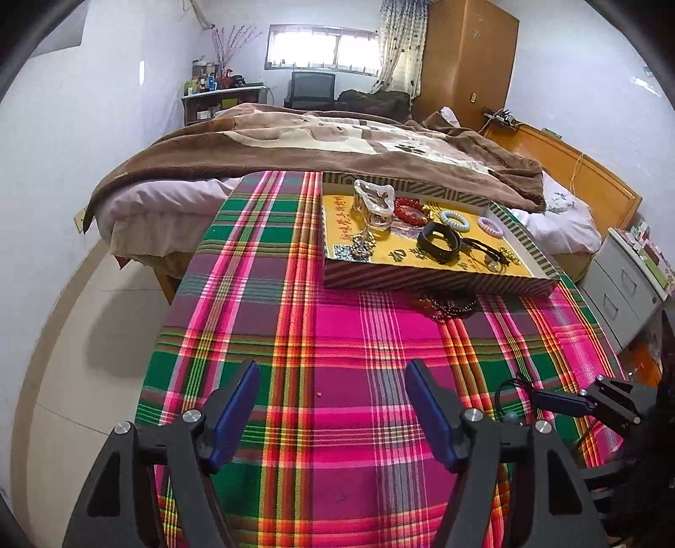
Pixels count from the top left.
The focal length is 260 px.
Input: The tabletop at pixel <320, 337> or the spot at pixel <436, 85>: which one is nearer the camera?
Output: It looks like the tabletop at pixel <320, 337> is nearer.
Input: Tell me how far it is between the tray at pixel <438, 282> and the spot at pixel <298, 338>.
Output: The distance is about 5.8 inches.
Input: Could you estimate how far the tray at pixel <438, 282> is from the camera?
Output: Approximately 9.6 inches.
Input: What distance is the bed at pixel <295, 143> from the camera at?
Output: It's 28.9 inches away.
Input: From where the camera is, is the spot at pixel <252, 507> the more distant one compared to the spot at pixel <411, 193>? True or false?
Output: false
